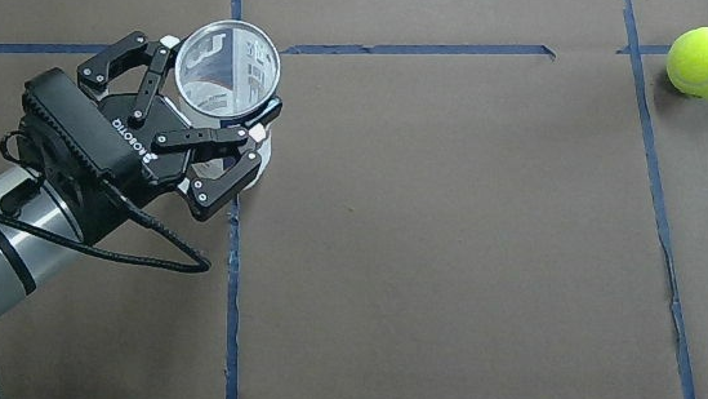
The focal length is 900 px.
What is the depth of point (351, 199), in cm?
84.3
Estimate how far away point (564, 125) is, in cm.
86.9
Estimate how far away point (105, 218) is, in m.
0.595
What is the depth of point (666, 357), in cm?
79.3
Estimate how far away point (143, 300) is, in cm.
81.1
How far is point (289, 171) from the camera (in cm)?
85.3
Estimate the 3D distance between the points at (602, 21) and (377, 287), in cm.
36.1
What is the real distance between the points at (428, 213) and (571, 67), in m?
0.215
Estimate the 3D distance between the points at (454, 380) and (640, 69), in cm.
36.6
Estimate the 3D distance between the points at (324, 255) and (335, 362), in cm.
9.7
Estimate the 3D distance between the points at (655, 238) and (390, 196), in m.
0.245
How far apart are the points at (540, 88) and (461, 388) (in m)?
0.305
